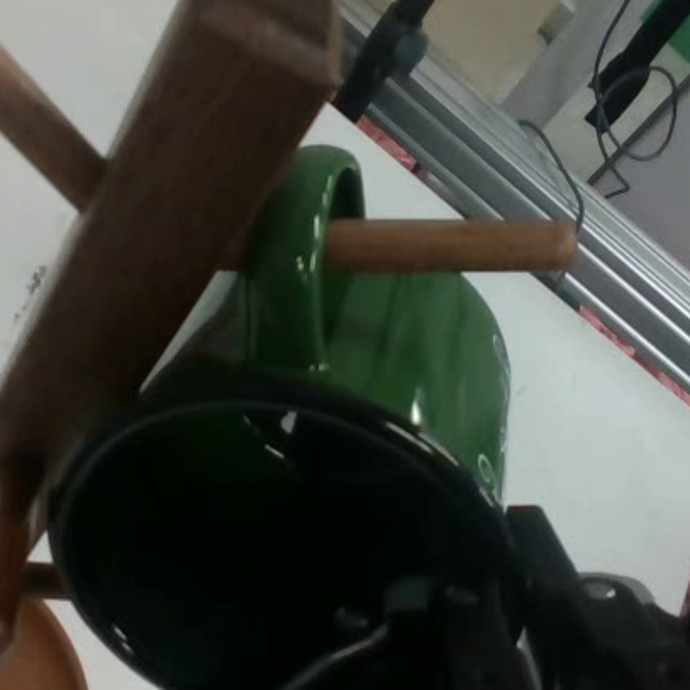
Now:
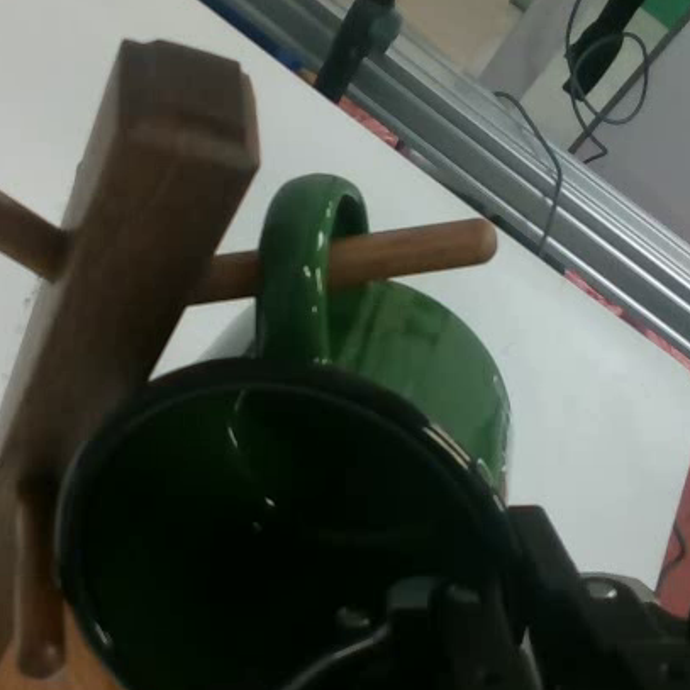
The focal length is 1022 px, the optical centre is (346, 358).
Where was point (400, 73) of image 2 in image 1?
[423, 95]
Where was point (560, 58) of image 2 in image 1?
[585, 89]
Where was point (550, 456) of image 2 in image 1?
[555, 503]
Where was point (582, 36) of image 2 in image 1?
[607, 67]
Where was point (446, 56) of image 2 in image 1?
[470, 81]
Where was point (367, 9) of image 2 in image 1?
[393, 27]
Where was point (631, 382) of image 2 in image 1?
[644, 429]
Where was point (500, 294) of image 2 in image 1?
[513, 329]
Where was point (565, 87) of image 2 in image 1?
[589, 118]
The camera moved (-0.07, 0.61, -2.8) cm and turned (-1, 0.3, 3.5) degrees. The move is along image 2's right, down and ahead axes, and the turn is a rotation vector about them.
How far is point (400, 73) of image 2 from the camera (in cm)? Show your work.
Match in image 1: (423, 95)
Lens distortion: small
With the camera's turn undone = (423, 95) rotated by (1, -0.3, -3.5) degrees = (401, 72)
Shift in x = 401 - 400 = 1 px, too small to triangulate
Depth ≈ 89.8 cm
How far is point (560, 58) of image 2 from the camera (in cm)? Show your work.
Match in image 1: (585, 89)
Lens distortion: small
With the camera's turn undone = (585, 89) rotated by (1, -0.3, -3.5) degrees = (563, 56)
Shift in x = 563 - 560 = 3 px, too small to triangulate
Depth ≈ 112.5 cm
